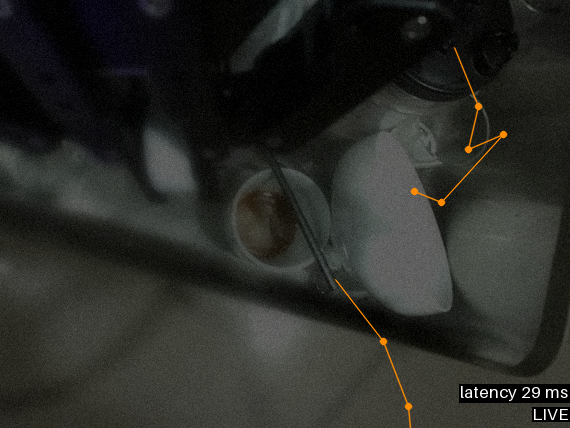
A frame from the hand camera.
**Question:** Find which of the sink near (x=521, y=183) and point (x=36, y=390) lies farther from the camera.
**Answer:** sink near (x=521, y=183)

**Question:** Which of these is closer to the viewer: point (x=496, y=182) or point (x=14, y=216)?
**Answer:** point (x=14, y=216)

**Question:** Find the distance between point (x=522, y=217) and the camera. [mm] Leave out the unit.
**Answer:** 384

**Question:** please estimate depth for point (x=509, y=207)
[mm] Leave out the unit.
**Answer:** 402

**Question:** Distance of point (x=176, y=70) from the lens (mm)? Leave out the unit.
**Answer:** 85

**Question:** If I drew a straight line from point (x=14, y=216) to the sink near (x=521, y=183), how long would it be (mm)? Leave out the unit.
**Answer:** 427

